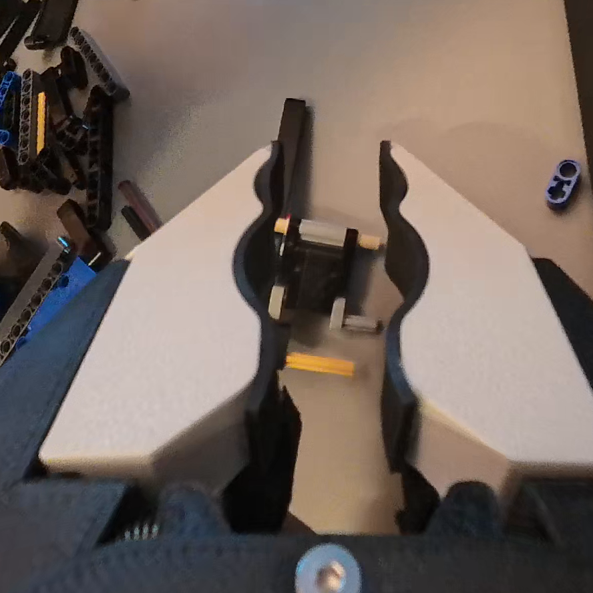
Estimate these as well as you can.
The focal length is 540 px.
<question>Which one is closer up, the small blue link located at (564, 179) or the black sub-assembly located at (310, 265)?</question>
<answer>the small blue link</answer>
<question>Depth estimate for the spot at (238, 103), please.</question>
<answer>roughly 0.222 metres</answer>
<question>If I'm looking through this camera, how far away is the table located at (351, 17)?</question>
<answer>roughly 0.202 metres</answer>
